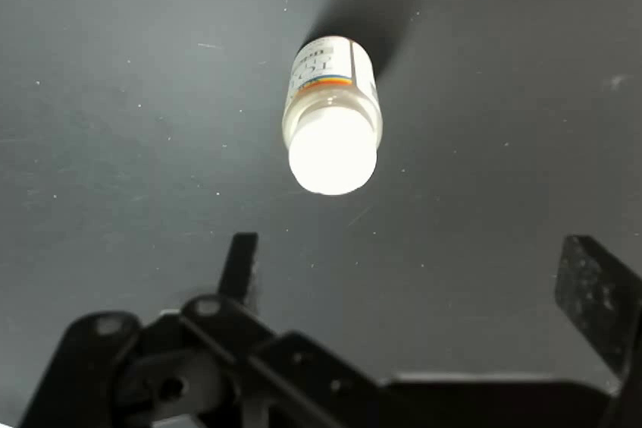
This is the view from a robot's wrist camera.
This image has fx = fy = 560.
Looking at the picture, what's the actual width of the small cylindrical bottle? 0.048 metres wide.
